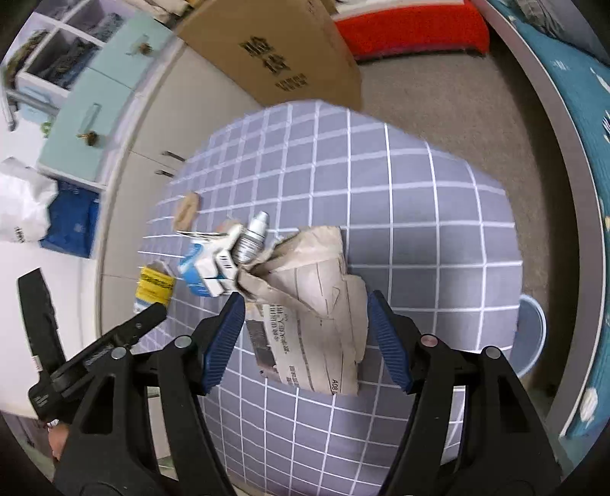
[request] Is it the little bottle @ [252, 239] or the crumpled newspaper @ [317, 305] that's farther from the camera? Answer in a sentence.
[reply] The more distant is the little bottle.
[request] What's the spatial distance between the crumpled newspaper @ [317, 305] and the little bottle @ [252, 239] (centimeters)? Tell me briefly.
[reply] Best guess: 9.9 cm.
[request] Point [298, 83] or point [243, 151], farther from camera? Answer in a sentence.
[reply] Point [298, 83] is further.
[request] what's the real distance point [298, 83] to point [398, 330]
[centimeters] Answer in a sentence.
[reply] It's about 106.1 cm.
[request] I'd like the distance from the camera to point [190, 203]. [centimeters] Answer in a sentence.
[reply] That's 31.0 cm.
